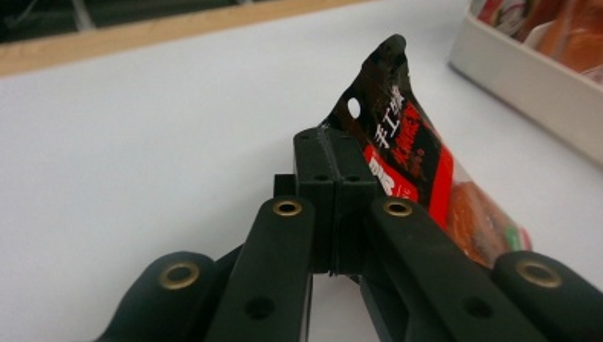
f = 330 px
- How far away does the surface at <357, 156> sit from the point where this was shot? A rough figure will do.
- I'd estimate 104 millimeters.
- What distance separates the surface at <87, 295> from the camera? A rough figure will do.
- Roughly 147 millimeters.
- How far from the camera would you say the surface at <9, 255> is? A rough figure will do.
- That's 153 millimeters.
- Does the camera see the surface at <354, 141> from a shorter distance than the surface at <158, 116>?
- Yes.
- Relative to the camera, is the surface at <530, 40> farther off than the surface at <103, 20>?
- No.
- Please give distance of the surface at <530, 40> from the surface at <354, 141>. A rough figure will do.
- They're about 240 millimeters apart.
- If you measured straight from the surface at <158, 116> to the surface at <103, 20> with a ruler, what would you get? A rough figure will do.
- The distance is about 1603 millimeters.
